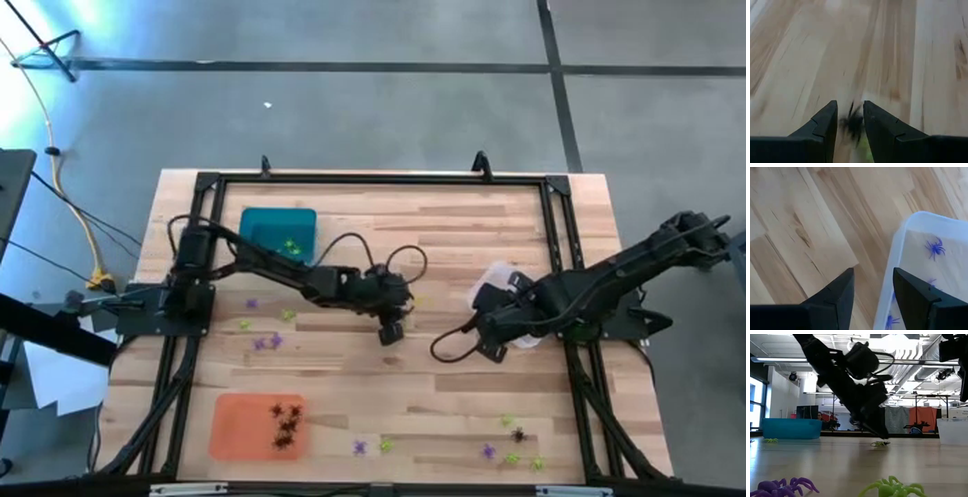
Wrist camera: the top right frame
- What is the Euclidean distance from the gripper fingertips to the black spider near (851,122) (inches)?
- 0.7in
